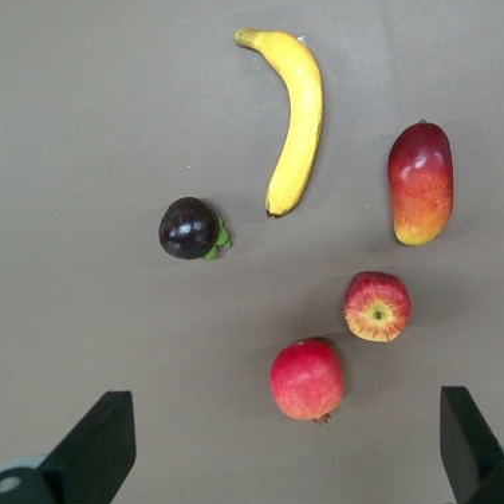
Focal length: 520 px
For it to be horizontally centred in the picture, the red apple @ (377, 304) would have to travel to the left.
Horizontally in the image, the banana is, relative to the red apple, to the left.
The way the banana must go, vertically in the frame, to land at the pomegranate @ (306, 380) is down.
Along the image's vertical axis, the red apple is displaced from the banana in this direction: down.
